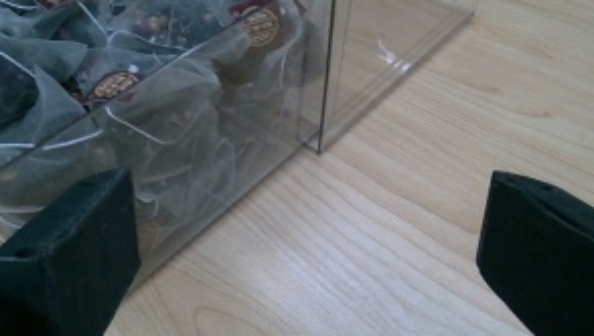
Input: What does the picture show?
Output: Two dark gripper fingers are over a light wood-grain surface, next to clear plastic containers, one of them filled with mesh bags that have strings and dark red tags.
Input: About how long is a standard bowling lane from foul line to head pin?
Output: About 18 metres (60 feet)
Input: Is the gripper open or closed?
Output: It's open.
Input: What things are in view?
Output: Clear containers, mesh bags with tags, wood-grain surface, gripper fingers
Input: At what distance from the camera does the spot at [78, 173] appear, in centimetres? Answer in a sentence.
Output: The camera is 13.4 cm from the spot at [78, 173].
